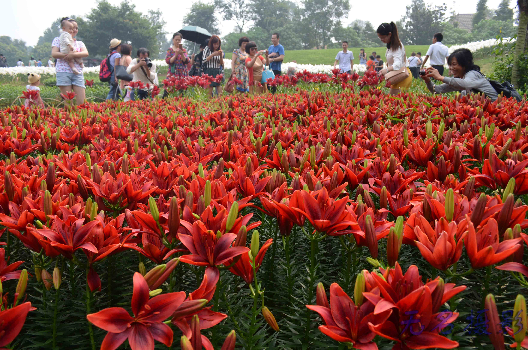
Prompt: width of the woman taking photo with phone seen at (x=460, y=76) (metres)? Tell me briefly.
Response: Maybe 0.41m.

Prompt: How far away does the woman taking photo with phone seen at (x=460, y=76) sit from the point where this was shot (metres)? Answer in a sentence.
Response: Its depth is about 4.48m.

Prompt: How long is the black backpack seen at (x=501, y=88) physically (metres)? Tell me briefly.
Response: Probably 0.49m.

